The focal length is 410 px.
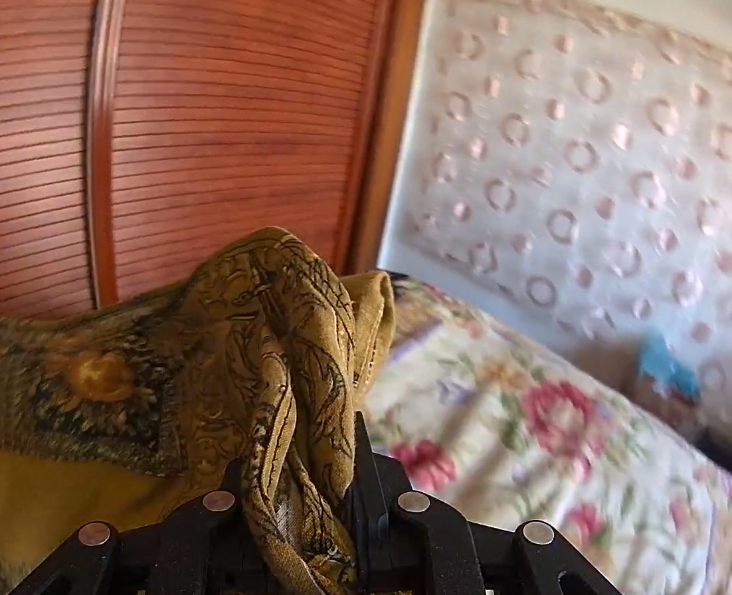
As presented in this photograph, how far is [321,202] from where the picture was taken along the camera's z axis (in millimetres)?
1047

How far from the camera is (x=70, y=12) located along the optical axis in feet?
1.354

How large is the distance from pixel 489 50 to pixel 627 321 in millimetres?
1340

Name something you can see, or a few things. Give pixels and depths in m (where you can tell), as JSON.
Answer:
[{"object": "bed", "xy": [556, 441], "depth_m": 0.803}, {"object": "scarf", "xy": [165, 382]}]

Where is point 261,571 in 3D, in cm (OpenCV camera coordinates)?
(-1.9, 5.4, 6.5)

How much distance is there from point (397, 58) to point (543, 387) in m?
0.954

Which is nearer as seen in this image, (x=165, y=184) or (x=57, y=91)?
(x=57, y=91)

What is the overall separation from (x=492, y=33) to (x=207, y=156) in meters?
1.551

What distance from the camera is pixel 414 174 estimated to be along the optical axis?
6.704 feet

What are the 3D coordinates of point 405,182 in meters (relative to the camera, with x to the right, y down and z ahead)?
(0.216, -0.603, 2.091)

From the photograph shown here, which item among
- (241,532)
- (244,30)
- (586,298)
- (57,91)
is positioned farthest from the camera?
(586,298)

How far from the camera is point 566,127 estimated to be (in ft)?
4.892

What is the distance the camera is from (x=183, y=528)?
6.5 cm

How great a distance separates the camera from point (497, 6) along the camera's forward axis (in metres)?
1.486

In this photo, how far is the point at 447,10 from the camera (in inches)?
64.57

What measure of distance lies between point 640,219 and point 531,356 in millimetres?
872

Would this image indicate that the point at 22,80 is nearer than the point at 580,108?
Yes

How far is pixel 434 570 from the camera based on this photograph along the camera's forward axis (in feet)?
0.194
